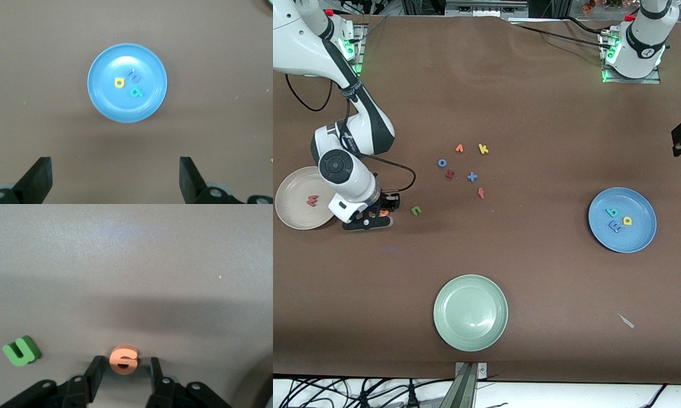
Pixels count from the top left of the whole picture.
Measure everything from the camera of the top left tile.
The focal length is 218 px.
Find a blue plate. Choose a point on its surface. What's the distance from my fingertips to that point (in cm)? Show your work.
Where the fingertips would meet: at (116, 162), depth ≈ 16.4 cm
Blue plate: at (111, 105), depth ≈ 55.4 cm
Ahead = object depth - fingertip depth = 55.4 - 16.4 = 39.0 cm
Right of the fingertips ≈ -3.8 cm
Down from the fingertips ≈ 0.2 cm
Distance = sqrt(ahead^2 + right^2 + down^2) = sqrt(39.0^2 + (-3.8)^2 + 0.2^2) = 39.2 cm
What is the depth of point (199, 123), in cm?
57.2
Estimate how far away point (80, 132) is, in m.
0.570
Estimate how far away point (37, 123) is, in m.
0.567
